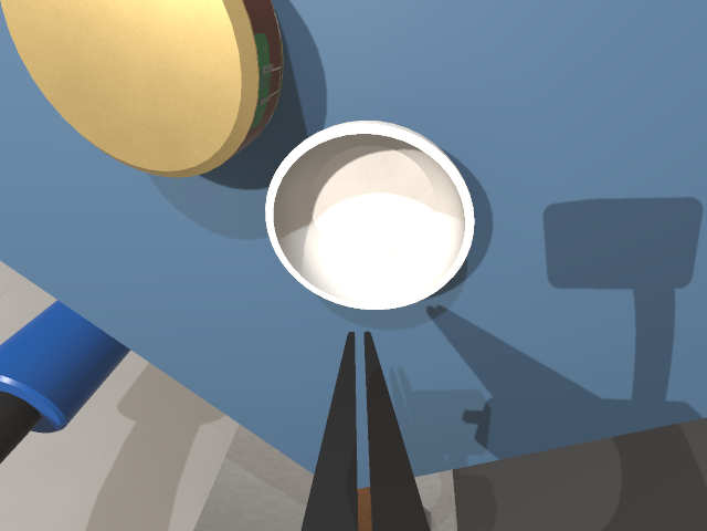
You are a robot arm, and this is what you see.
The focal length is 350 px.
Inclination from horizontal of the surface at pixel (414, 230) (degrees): 0
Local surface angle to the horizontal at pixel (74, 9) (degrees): 0
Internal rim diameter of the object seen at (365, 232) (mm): 80
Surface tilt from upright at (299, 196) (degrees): 43
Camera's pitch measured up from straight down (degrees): 36
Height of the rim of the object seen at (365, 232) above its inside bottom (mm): 22
